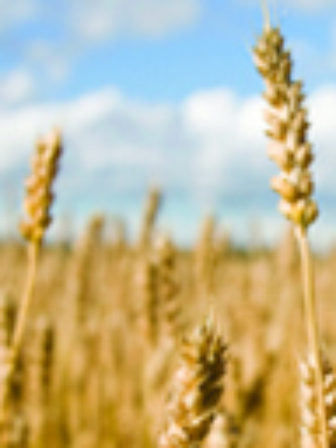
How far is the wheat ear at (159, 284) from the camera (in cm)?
129.6
